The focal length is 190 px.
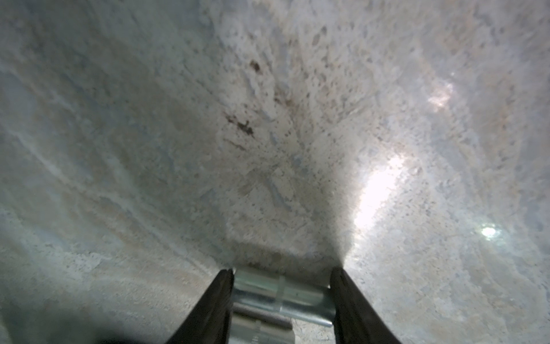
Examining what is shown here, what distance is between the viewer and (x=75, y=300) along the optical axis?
12.1 cm

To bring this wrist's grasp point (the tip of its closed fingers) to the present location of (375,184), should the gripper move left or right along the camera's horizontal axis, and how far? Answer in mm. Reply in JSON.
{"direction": "right", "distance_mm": 38}

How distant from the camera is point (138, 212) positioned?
9.2 centimetres

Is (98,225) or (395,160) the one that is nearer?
(395,160)

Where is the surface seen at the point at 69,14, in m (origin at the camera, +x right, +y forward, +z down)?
(-0.071, 0.065, -0.049)

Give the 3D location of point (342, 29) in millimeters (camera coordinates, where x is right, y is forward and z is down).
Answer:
(20, 61, -41)

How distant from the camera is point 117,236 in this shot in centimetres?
9.9

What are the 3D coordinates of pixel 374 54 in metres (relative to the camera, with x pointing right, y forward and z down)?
(0.031, 0.062, -0.035)

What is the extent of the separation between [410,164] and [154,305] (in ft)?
0.504

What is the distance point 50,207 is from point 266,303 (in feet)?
0.375

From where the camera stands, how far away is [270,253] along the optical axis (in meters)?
0.095

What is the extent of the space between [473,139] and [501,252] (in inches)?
2.20

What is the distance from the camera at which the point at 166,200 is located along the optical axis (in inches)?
3.48

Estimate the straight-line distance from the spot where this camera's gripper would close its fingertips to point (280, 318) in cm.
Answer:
2.9

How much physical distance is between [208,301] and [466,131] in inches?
4.34

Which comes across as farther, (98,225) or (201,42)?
(98,225)

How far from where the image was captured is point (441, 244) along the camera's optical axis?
0.086m

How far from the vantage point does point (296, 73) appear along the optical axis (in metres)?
0.066

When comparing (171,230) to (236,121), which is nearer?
(236,121)

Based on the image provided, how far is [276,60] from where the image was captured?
0.065 meters

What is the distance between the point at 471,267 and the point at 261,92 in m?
0.119

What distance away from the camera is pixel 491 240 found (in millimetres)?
83

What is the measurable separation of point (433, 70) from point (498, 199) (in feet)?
0.187

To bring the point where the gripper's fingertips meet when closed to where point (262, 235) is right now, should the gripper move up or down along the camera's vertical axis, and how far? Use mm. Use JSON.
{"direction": "up", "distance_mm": 22}

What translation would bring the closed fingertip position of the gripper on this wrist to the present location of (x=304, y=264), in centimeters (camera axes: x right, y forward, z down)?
(1.2, 0.0, -0.7)
